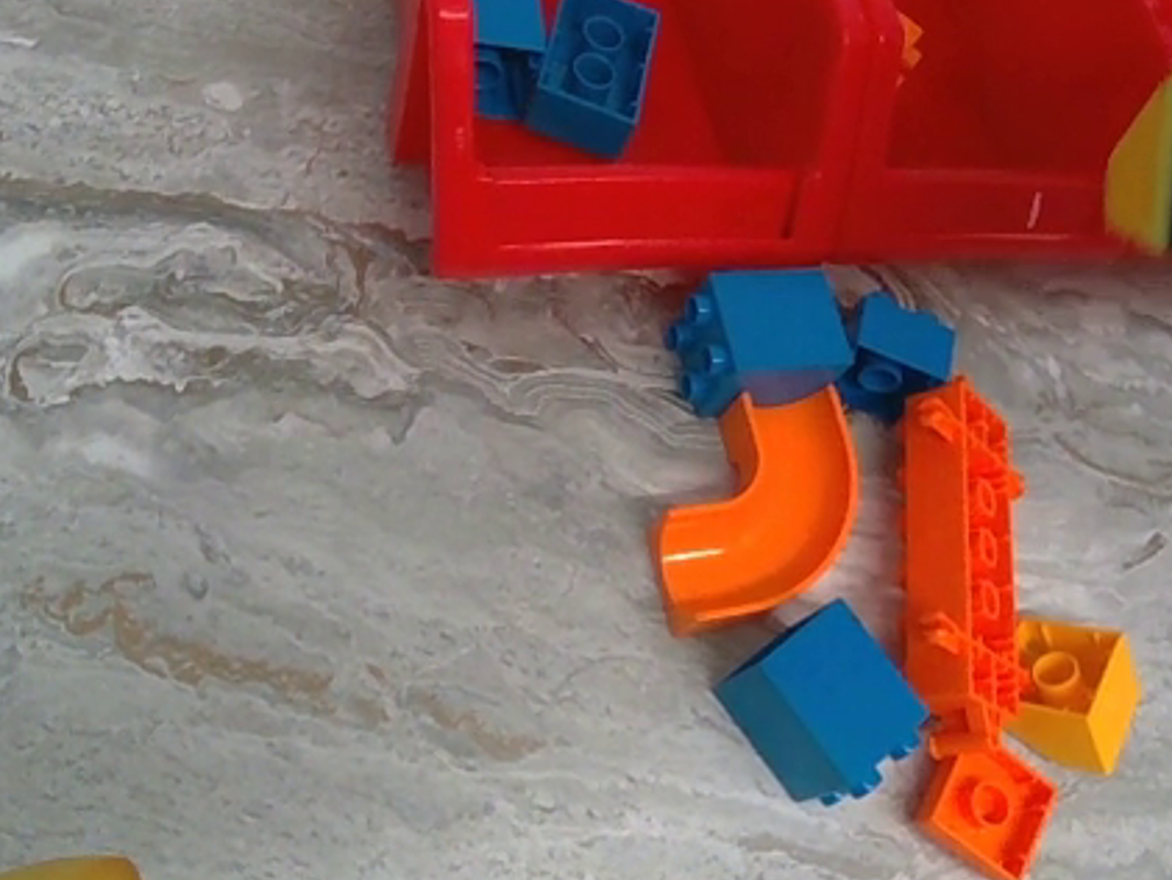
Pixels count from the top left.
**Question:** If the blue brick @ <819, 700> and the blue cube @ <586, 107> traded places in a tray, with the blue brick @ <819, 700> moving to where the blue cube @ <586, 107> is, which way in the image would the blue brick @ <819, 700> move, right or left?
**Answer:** Left

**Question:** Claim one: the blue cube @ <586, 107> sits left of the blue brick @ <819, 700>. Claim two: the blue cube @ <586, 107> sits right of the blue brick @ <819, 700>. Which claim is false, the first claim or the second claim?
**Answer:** The second claim

